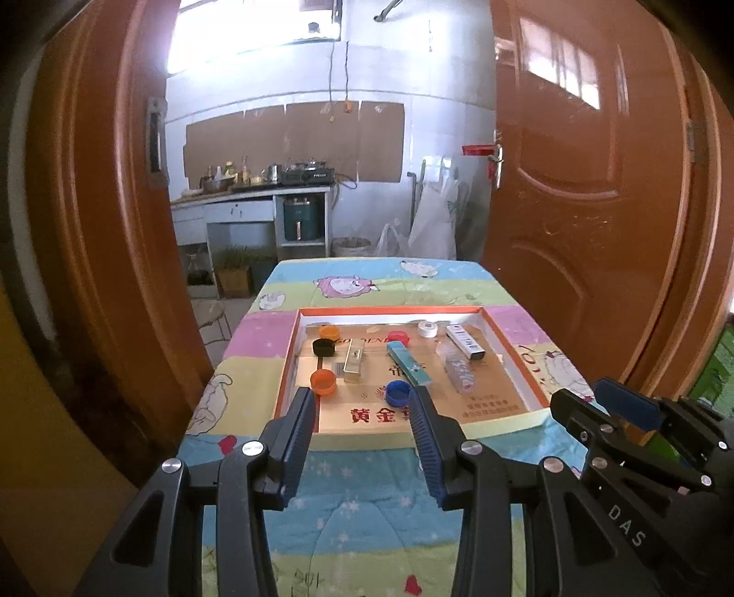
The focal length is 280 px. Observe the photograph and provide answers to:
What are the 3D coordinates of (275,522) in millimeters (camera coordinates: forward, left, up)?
(186, 76, -172)

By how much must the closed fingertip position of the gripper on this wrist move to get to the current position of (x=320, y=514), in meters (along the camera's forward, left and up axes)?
(0.069, 0.038, -0.132)

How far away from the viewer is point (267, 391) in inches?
12.59

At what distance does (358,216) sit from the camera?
207.5 centimetres

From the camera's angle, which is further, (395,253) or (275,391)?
(395,253)

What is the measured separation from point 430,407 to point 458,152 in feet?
7.727

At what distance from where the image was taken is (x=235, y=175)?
1.812m

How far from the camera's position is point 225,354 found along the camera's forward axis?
37.8 cm

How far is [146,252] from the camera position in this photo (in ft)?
0.666

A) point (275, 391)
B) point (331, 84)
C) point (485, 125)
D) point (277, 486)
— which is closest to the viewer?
point (277, 486)

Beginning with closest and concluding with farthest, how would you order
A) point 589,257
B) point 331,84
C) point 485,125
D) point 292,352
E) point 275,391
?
point 275,391 → point 292,352 → point 589,257 → point 331,84 → point 485,125

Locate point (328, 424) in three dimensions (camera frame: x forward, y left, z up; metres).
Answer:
(0.284, 0.039, -0.110)

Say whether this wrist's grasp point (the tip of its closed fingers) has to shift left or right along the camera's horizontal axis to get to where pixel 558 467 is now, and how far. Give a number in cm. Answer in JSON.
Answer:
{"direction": "right", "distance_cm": 5.8}

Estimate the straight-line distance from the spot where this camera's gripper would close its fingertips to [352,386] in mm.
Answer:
203

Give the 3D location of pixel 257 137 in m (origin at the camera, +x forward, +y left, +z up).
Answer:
(1.729, 0.834, 1.425)

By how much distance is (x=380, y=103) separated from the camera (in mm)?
1653

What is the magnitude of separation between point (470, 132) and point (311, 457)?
2423mm

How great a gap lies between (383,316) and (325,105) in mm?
2030

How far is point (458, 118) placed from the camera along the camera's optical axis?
1.718m

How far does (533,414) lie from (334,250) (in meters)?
1.827

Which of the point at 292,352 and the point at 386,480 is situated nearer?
the point at 386,480

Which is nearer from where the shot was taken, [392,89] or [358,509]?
[358,509]

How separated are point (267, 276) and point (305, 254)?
31.6 centimetres

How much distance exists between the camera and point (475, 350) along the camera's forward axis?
371 mm

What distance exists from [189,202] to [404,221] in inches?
62.83

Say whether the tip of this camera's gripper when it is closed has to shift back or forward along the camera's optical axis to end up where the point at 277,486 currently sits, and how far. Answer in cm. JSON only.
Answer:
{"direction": "back", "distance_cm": 6.4}

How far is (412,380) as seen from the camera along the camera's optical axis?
32.9cm
